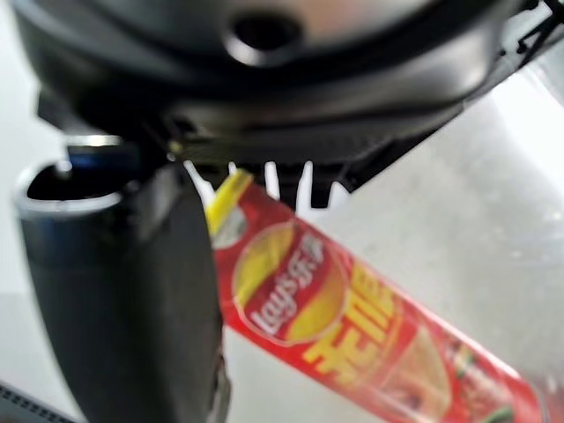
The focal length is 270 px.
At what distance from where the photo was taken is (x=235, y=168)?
11.3 cm

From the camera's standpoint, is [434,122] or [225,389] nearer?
[434,122]

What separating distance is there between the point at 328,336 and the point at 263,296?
33 millimetres

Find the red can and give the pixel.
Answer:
[352, 334]

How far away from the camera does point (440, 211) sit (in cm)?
32.1

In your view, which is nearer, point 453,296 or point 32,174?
point 32,174

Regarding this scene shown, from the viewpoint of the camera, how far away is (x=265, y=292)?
0.11m

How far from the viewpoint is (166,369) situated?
0.07 metres

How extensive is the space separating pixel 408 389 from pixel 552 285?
16.4cm

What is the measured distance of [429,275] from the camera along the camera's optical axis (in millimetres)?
281

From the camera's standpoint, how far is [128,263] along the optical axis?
0.194ft

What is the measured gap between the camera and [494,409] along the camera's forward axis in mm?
120

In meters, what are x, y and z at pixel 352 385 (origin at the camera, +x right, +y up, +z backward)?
(0.031, -0.073, -0.118)

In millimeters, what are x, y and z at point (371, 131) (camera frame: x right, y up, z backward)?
(21, 21, -63)

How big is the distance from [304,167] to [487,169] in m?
0.29

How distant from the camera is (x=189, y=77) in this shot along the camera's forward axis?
1.96 inches

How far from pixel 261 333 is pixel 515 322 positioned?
20.5 cm
